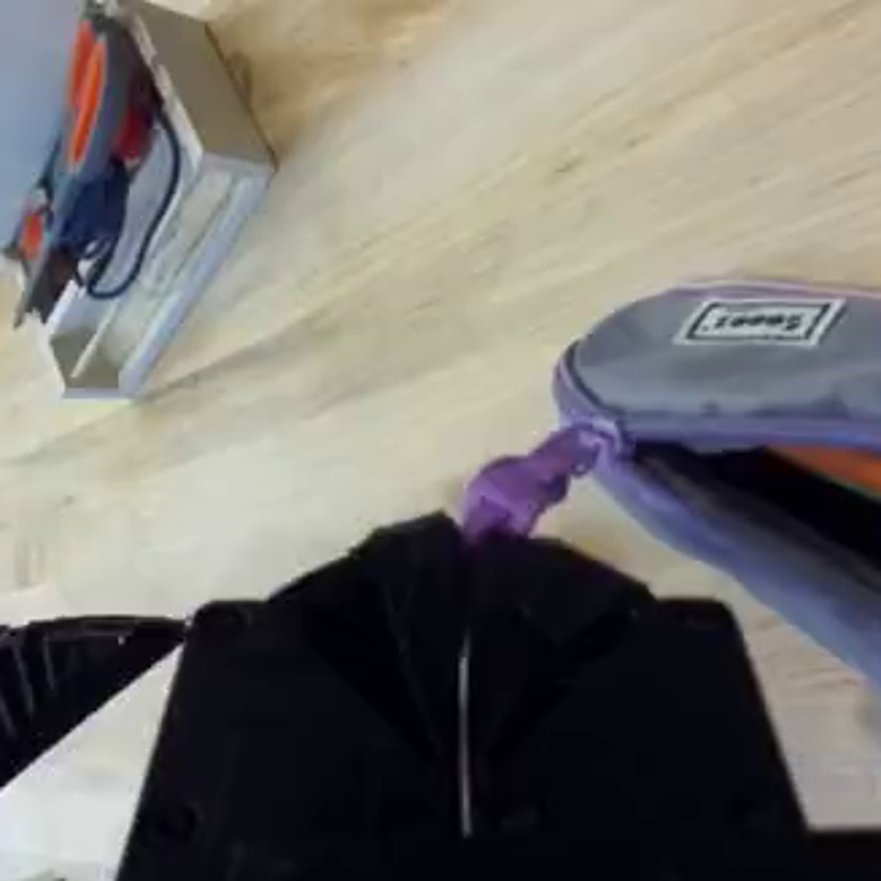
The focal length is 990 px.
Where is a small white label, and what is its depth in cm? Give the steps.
Pixel: (731, 321)
Endpoints: (685, 323), (831, 323)
Size in the image = 831 - 685 = 146 px
Real size ~ 3.6 cm
Distance = focal length * real size / size in the image = 990 * 3.6 / 146 = 24.4 cm
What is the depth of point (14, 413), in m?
0.69
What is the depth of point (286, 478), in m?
0.48
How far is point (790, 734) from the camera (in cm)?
30.6
